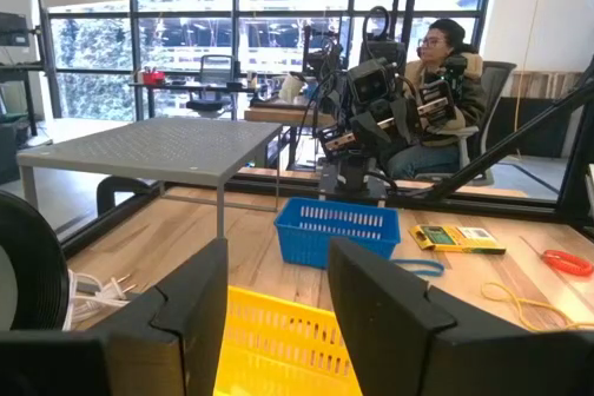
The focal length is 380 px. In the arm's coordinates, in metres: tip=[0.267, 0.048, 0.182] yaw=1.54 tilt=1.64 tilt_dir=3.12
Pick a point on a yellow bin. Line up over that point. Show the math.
Yellow bin: pixel (285, 358)
Going straight down, the gripper lands: below the picture
Offset right in the picture ~ 0.026 m
Offset up in the picture ~ 0.177 m
Picture right, in the arm's axes = (cos(yaw), sin(yaw)) = (cos(1.54), sin(1.54)) = (0.031, 1.000)
Picture up, in the arm's axes = (-sin(yaw), cos(yaw)) = (-1.000, 0.031)
Move = offset right * picture right + offset up * picture up = 0.026 * (0.031, 1.000) + 0.177 * (-1.000, 0.031) = (-0.176, 0.031) m
New position = tip + move = (0.267, 0.048) + (-0.176, 0.031) = (0.091, 0.079) m
Distance to move = sqrt((-0.176)**2 + 0.031**2) = 0.179 m
Lined up already (within 0.02 m)? 0.179 >= 0.02, so no
